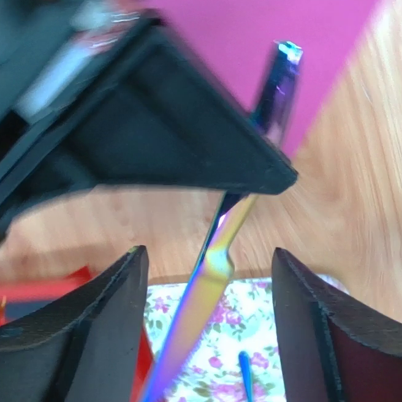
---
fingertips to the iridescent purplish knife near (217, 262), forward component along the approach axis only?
2.3 cm.
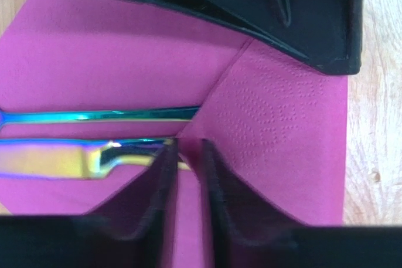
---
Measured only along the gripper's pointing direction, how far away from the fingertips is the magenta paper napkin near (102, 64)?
4.3 cm.
